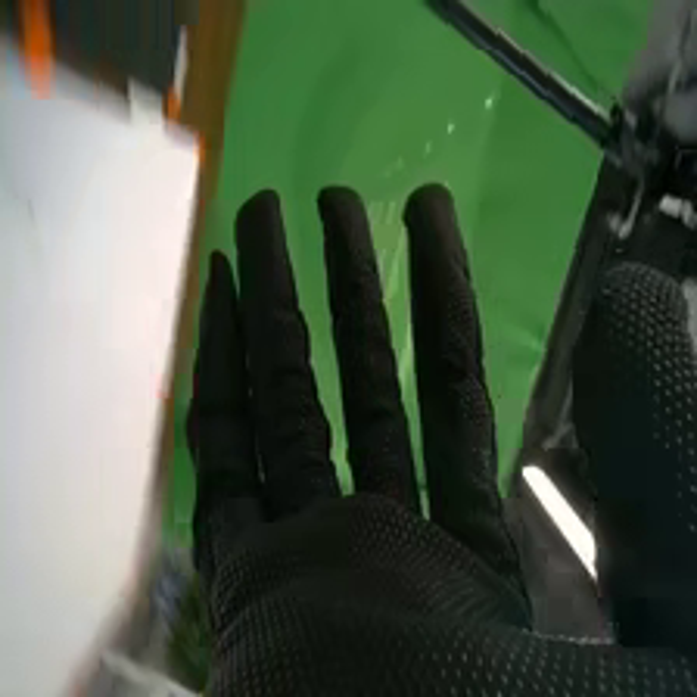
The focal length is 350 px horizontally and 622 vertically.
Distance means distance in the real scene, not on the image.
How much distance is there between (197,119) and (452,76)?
1.021 metres

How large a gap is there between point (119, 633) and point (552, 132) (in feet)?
4.414

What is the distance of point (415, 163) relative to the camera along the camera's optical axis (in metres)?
1.130

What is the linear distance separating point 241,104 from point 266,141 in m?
0.098

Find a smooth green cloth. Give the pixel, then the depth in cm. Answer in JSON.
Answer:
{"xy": [396, 110], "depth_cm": 112.6}

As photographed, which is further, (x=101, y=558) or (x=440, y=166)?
(x=440, y=166)

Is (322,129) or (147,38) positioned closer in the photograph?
(147,38)

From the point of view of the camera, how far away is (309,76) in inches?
43.81

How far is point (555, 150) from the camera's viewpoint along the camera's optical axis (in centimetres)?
116.7

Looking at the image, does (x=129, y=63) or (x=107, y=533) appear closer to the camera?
(x=129, y=63)

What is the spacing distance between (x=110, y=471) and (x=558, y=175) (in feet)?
4.291

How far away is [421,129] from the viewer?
1.128 m

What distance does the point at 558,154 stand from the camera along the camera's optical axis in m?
1.170

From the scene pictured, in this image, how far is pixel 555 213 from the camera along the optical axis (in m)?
1.167

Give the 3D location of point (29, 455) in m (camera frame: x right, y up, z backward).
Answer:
(-0.186, -0.036, -0.201)

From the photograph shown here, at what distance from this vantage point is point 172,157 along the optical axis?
28.1 centimetres

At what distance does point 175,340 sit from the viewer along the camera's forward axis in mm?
374

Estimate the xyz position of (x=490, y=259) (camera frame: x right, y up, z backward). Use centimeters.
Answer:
(45.2, 15.9, -114.9)
